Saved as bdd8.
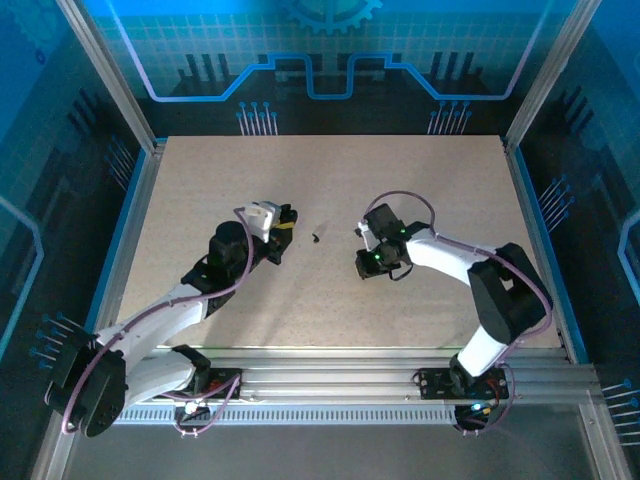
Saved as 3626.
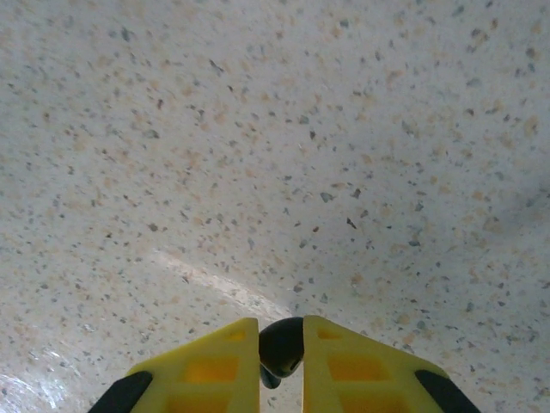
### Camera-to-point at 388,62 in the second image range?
0.102 metres

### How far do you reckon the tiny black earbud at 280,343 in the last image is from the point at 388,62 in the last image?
0.088 metres

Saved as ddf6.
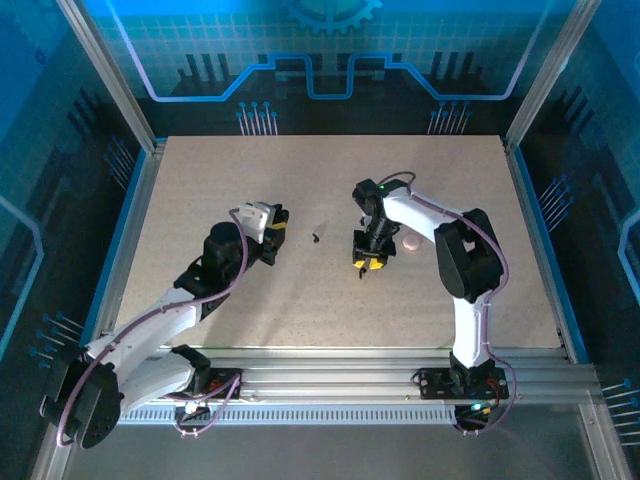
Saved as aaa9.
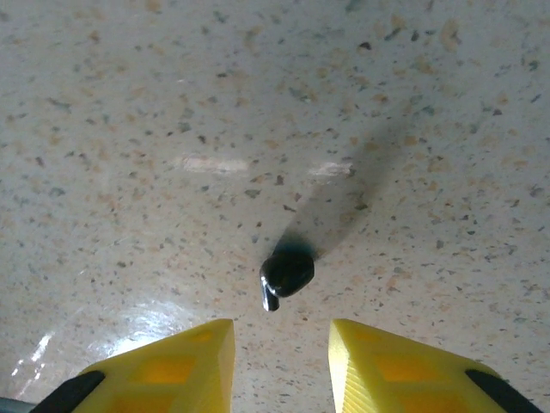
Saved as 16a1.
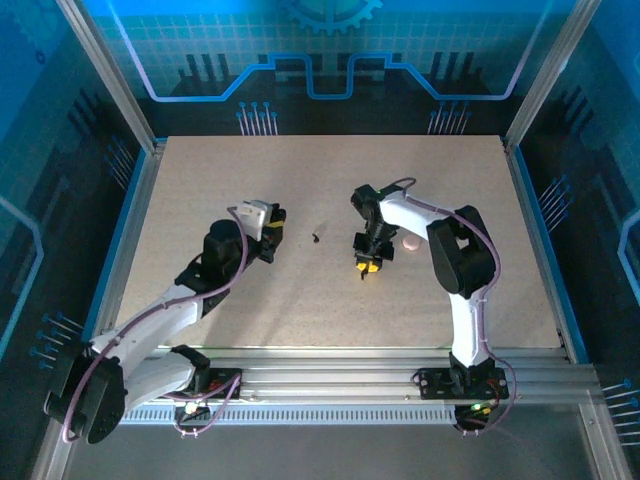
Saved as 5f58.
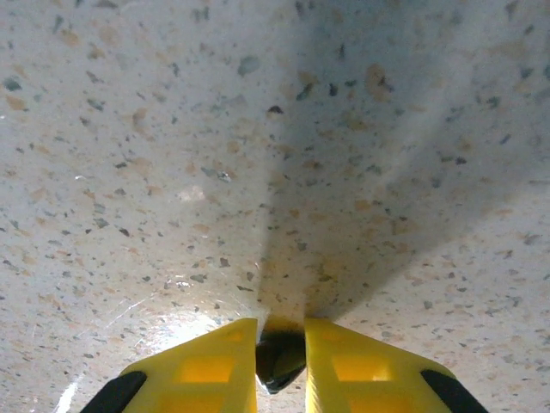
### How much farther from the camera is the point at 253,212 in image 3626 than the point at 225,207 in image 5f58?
0.052 metres

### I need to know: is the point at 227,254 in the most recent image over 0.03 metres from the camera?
yep

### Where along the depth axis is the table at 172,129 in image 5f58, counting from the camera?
0.060 metres

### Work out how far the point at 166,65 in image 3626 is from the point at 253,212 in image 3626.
0.063 metres

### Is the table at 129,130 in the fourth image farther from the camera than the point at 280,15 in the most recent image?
yep

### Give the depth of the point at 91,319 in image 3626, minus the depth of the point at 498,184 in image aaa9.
0.069 metres

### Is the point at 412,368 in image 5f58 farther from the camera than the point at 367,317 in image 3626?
nope

